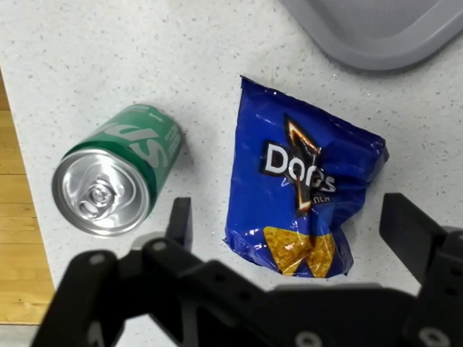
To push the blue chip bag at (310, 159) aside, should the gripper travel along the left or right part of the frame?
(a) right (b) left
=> (a) right
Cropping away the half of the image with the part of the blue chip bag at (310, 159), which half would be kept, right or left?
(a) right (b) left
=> (b) left
